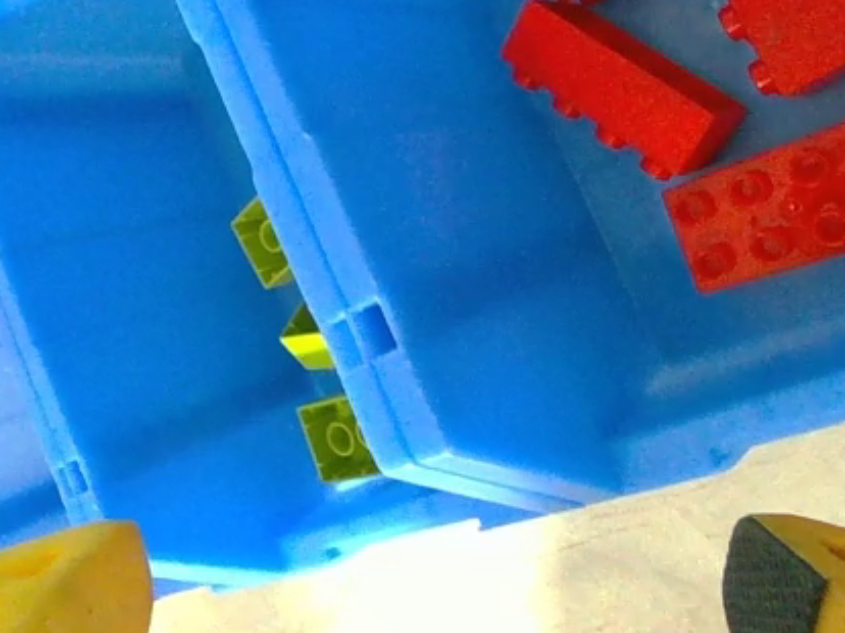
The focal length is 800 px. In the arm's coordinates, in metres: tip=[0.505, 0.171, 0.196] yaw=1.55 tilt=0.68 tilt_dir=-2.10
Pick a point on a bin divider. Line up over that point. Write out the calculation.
Bin divider: pixel (254, 74)
Spot straight below the gripper: (779, 307)
Offset right in the image ≈ -0.094 m
Offset up in the image ≈ 0.064 m
Image right, in the arm's axes = (cos(yaw), sin(yaw)) = (cos(1.55), sin(1.55)) = (0.021, 1.000)
Image up, in the arm's axes = (-sin(yaw), cos(yaw)) = (-1.000, 0.021)
Move = offset right × image right + offset up × image up = -0.094 × (0.021, 1.000) + 0.064 × (-1.000, 0.021) = (-0.066, -0.093) m
Goal = tip + move = (0.505, 0.171) + (-0.066, -0.093) = (0.439, 0.078) m
Length of the move = √((-0.066)² + (-0.093)²) = 0.114 m
Already lined up (within 0.02 m)? 0.114 ≥ 0.02, so no
